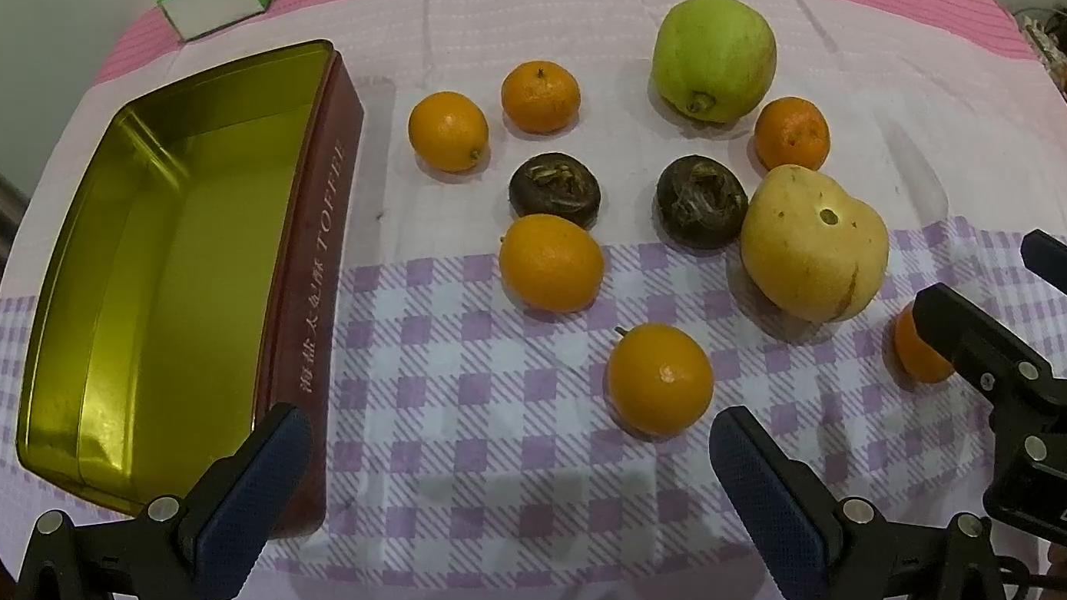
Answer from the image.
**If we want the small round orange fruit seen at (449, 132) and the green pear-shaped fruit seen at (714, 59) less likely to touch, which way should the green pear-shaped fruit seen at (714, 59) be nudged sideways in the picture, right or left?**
right

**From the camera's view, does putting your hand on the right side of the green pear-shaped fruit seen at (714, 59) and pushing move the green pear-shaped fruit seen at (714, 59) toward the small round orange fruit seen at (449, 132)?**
yes

